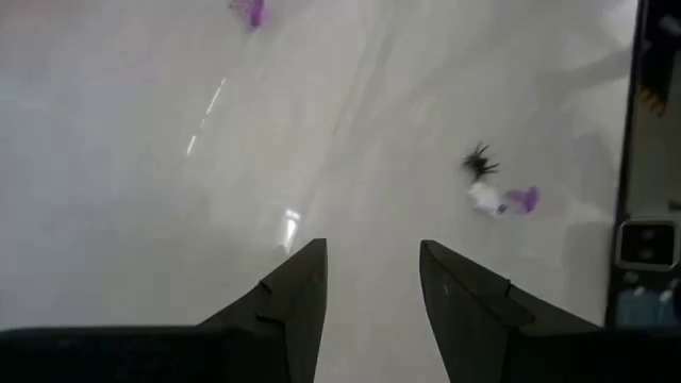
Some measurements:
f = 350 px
fingers to the black spider at <481, 161> how far Looks like 20.9 centimetres.
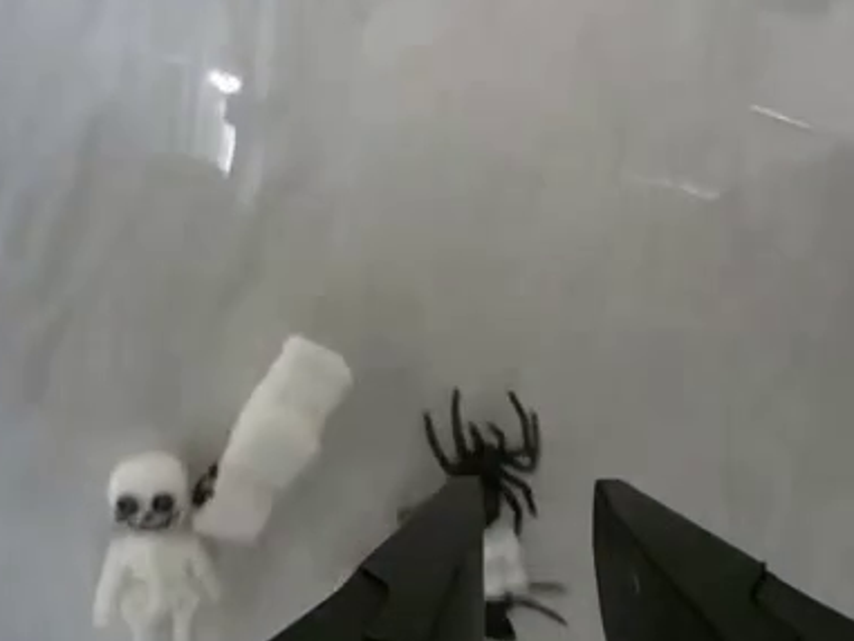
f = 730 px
fingers to the black spider at <489, 449> how far Looks like 3.3 centimetres.
